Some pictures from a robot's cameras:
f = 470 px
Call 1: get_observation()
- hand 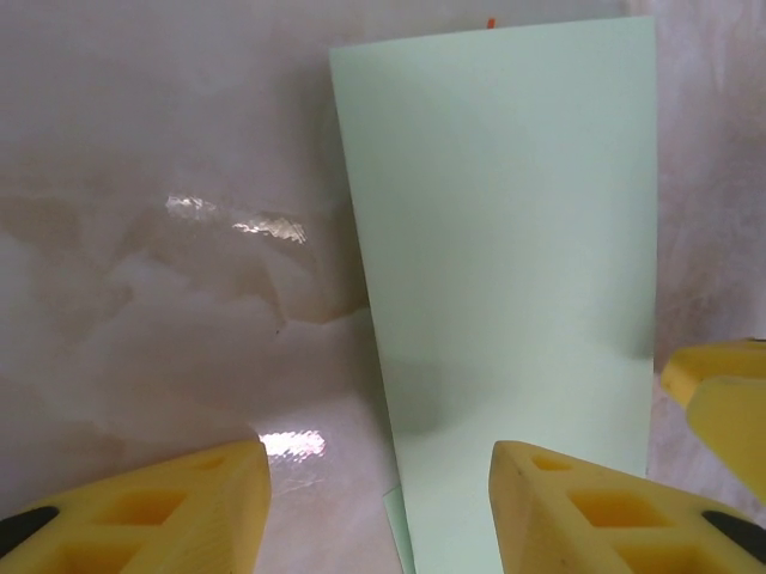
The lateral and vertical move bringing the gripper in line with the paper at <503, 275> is 2.8 cm to the right and 2.7 cm up.
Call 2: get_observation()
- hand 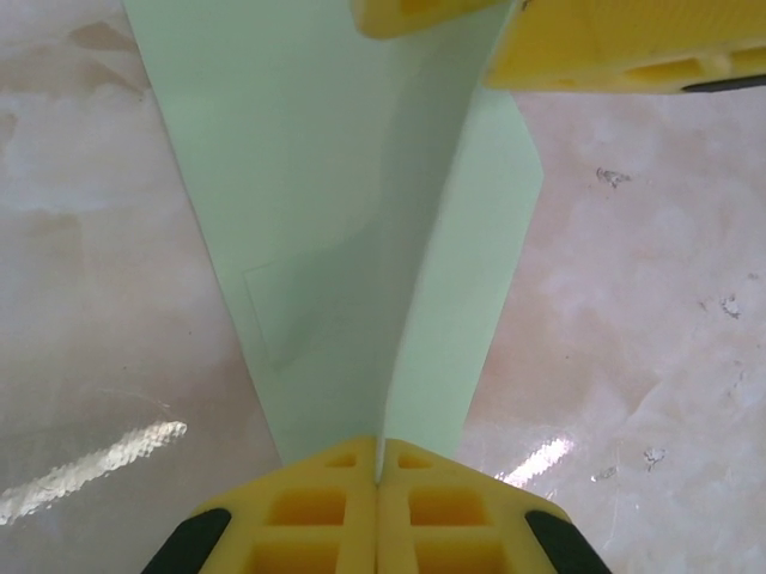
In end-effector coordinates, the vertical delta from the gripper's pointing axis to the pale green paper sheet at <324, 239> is 3.2 cm up.
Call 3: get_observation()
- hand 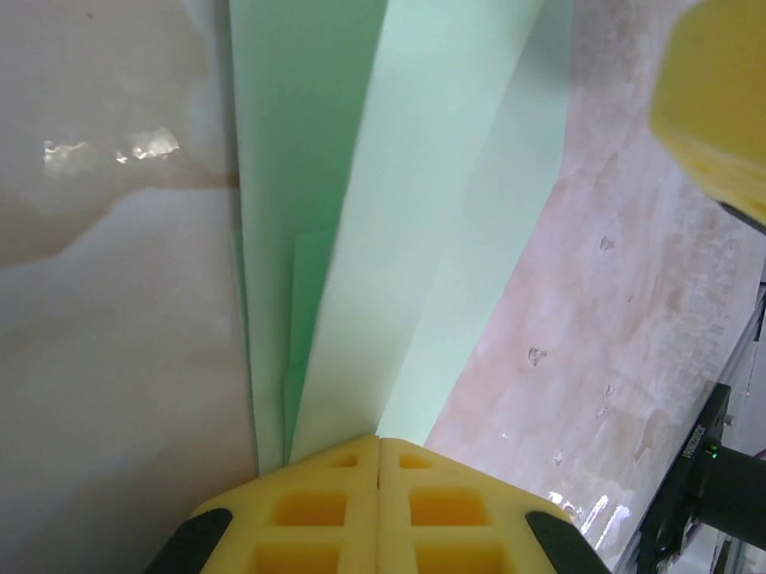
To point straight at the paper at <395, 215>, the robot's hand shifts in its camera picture up.
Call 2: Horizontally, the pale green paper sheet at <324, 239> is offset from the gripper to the left.
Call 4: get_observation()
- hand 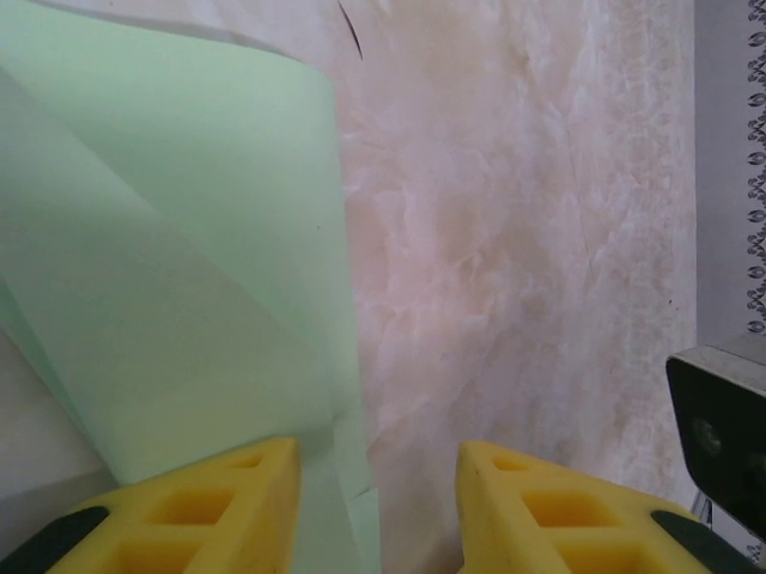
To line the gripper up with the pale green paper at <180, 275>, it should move 3.4 cm to the left and 4.0 cm up.
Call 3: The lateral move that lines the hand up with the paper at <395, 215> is 0.3 cm to the right.
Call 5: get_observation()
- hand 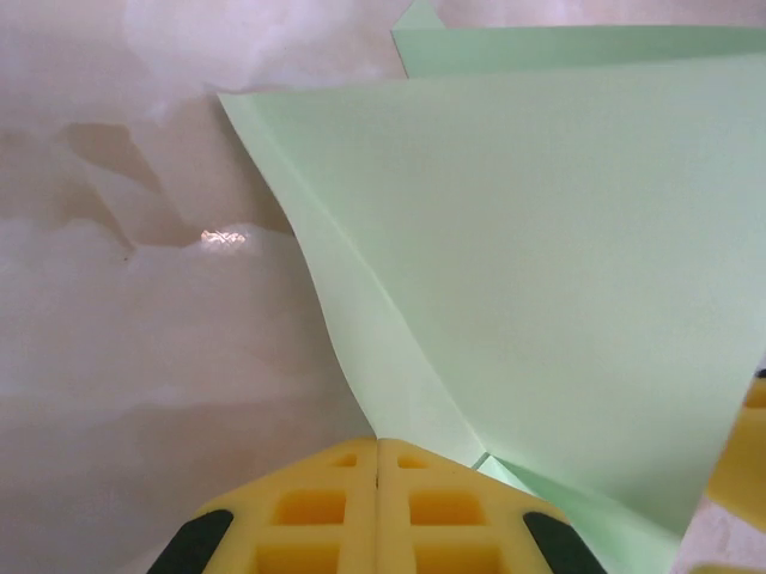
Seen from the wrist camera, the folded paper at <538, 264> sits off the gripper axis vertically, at 3.2 cm up.
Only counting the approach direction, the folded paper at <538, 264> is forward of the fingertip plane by 2.7 cm.
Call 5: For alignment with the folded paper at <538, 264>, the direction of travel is right.
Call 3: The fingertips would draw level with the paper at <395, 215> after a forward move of 1.5 cm.
